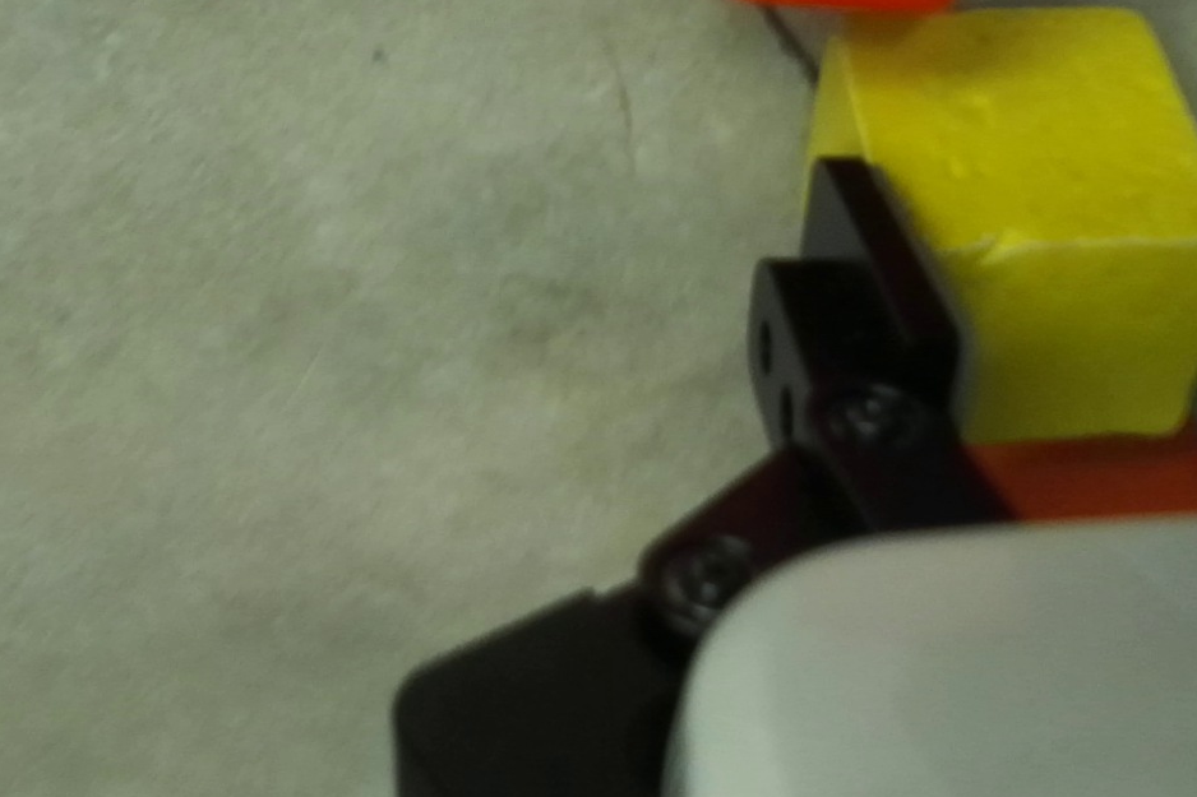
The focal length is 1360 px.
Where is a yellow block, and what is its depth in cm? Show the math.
Pixel: (1016, 112)
Endpoints: (1015, 10), (1035, 438)
Size in pixels = sqrt((1035 - 1015)^2 + (438 - 10)^2) = 428 px
Real size: about 5.4 cm
Distance from the camera = focal length * real size / size in pixels = 1360 * 5.4 / 428 = 17.2 cm
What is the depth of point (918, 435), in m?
0.112
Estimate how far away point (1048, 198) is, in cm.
15.7
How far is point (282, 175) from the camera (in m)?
0.204
